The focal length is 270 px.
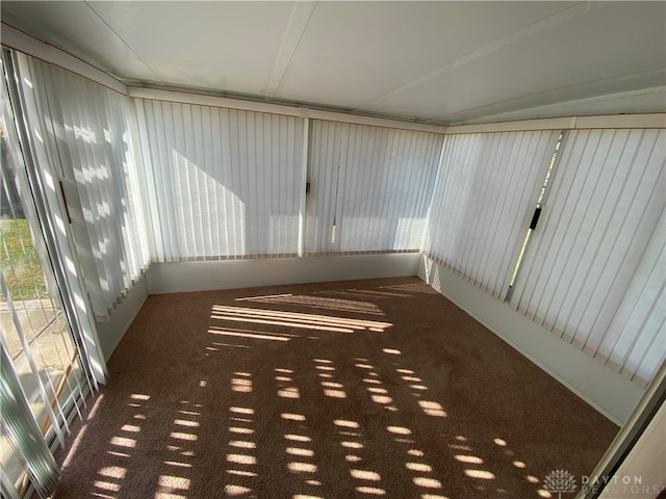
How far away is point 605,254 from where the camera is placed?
1.93 meters

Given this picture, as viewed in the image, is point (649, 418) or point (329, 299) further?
point (329, 299)

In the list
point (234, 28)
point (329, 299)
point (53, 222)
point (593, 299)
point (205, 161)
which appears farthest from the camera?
point (329, 299)

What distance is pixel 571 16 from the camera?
2.90 ft

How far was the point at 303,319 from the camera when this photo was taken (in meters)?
2.79

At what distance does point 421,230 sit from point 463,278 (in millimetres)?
939

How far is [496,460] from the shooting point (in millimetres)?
1611

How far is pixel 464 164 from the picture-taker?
3182 mm

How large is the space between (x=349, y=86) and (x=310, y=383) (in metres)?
2.26

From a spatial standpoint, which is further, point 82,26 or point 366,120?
point 366,120

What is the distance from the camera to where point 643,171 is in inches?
68.5

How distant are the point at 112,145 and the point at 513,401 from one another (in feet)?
12.1

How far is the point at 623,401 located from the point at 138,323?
397 cm

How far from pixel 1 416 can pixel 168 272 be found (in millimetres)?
2045

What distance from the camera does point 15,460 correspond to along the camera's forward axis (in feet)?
4.08

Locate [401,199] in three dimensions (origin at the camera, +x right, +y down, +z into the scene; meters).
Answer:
(0.92, -0.68, 3.57)

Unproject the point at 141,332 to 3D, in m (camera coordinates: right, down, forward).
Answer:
(-1.73, 0.75, 2.40)

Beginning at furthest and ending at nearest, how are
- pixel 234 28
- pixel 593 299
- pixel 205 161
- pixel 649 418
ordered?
pixel 205 161 → pixel 593 299 → pixel 234 28 → pixel 649 418

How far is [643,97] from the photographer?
5.64 ft

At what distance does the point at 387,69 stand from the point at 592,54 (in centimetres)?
92

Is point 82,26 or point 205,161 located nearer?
point 82,26

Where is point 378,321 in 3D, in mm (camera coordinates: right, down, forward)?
(491, 784, 2879)

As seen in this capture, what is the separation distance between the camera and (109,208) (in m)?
2.00
